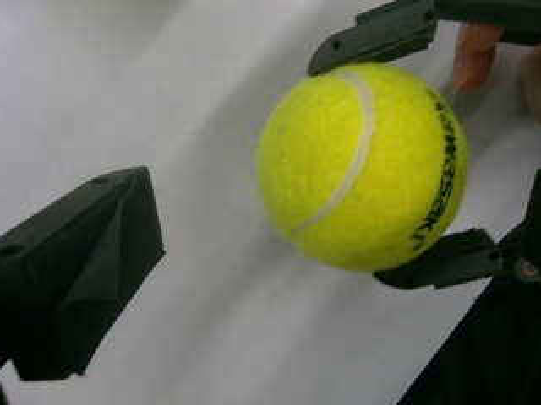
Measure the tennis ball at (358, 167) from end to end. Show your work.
Physical size ≈ 6.1 cm
Edges: (257, 167), (465, 167)
Apparent size = 465 − 257 = 208 px
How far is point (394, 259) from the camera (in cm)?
10.9
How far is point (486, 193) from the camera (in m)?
0.201
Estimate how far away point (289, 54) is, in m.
0.174
